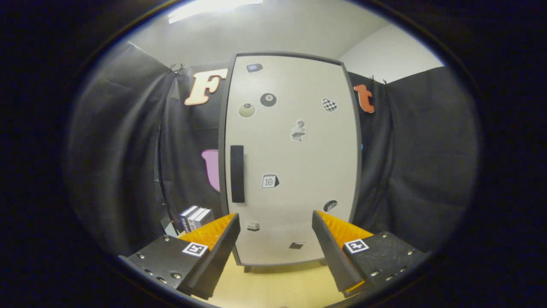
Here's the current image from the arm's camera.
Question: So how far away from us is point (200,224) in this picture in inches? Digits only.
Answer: 19.0

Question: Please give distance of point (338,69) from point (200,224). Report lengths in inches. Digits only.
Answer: 35.0

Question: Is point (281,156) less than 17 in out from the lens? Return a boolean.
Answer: true

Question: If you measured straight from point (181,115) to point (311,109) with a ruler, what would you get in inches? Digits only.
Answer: 33.2

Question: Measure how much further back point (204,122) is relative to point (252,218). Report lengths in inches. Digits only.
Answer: 16.6

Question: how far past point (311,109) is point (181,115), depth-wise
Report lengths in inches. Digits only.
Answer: 15.4

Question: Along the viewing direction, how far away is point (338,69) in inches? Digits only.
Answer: 14.0

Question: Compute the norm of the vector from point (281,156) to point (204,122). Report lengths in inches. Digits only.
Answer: 26.5

